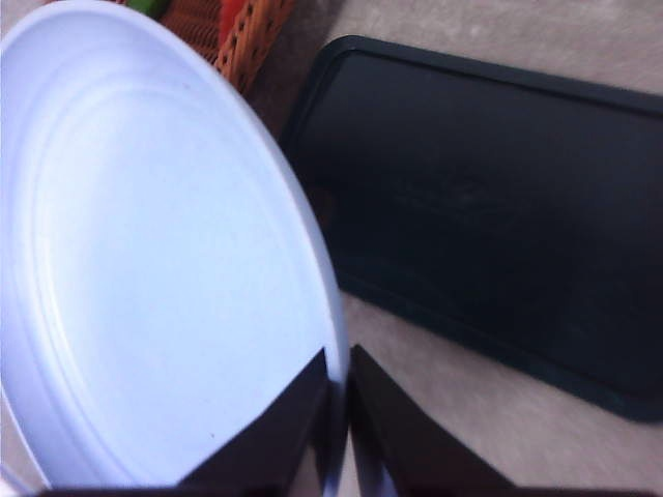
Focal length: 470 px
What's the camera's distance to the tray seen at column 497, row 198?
27.5 centimetres
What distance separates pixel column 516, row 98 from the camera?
28.6 centimetres
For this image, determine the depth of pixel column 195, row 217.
15.4 centimetres
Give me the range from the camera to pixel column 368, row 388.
9.4 centimetres
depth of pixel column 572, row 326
24.4 centimetres
